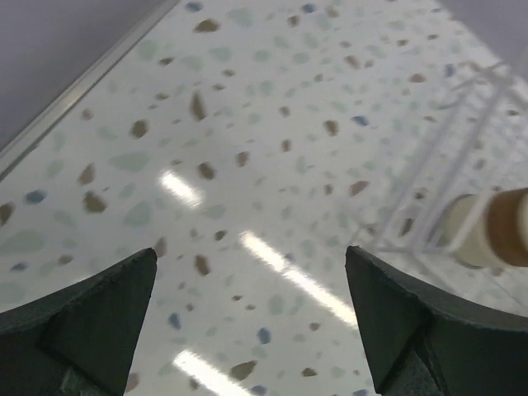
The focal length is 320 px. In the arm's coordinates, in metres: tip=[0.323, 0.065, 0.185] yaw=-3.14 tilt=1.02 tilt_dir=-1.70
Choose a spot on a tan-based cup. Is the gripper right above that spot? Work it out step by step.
Tan-based cup: pixel (487, 231)
Spot straight below the gripper: (218, 253)
Error right in the picture: about 0.223 m
Error up in the picture: about 0.020 m
Picture right, in the arm's axes = (cos(yaw), sin(yaw)) = (cos(-3.14), sin(-3.14)) = (-1.000, -0.002)
Picture up, in the arm's axes = (-sin(yaw), cos(yaw)) = (0.002, -1.000)
Move = error right * picture right + error up * picture up = 0.223 * (-1.000, -0.002) + 0.020 * (0.002, -1.000) = (-0.223, -0.020) m
New position = tip + move = (0.323, 0.065) + (-0.223, -0.020) = (0.100, 0.045) m
Distance to move = sqrt((-0.223)^2 + (-0.020)^2) = 0.224 m
Lined up (within 0.02 m)? 0.224 >= 0.02, so no
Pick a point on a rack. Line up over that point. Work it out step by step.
Rack: pixel (430, 165)
Spot straight below the gripper: (218, 253)
Error right in the picture: about 0.251 m
Error up in the picture: about 0.107 m
Picture right, in the arm's axes = (cos(yaw), sin(yaw)) = (cos(-3.14), sin(-3.14)) = (-1.000, -0.002)
Picture up, in the arm's axes = (-sin(yaw), cos(yaw)) = (0.002, -1.000)
Move = error right * picture right + error up * picture up = 0.251 * (-1.000, -0.002) + 0.107 * (0.002, -1.000) = (-0.251, -0.108) m
New position = tip + move = (0.323, 0.065) + (-0.251, -0.108) = (0.072, -0.043) m
Distance to move = sqrt((-0.251)^2 + (-0.108)^2) = 0.273 m
Lined up to begin with (within 0.02 m)? 0.273 >= 0.02, so no
